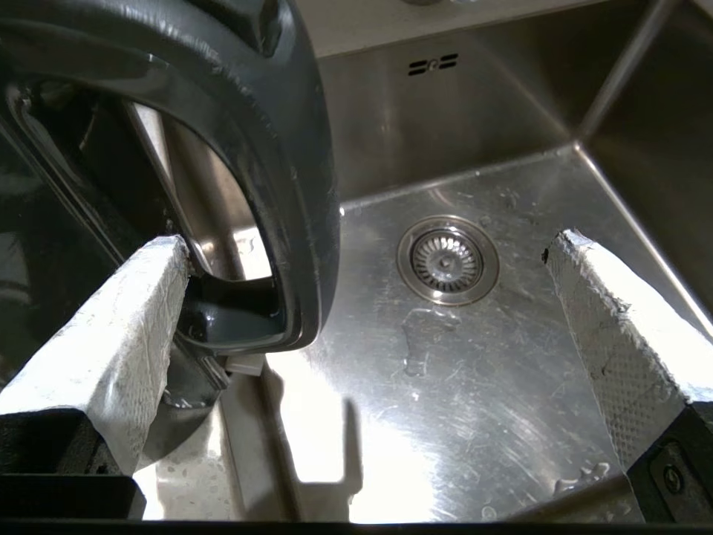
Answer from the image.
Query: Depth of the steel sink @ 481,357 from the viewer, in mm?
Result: Looks like 522 mm.
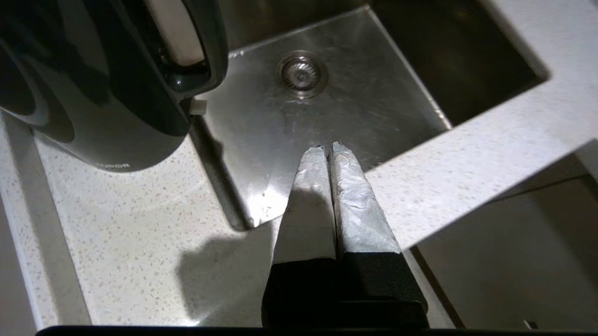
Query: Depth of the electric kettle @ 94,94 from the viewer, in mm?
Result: Looks like 223 mm.
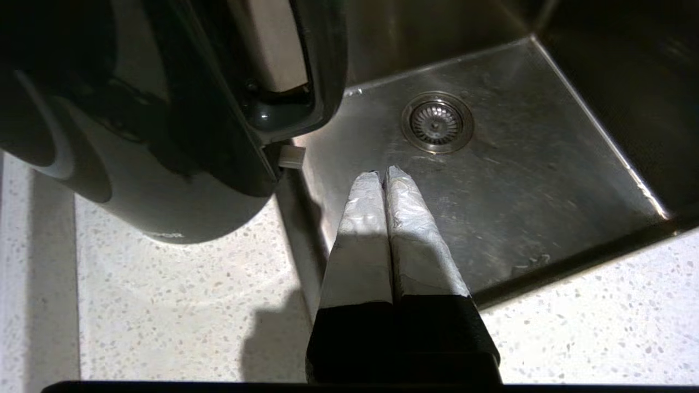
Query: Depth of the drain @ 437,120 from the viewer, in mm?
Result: Looks like 581 mm.
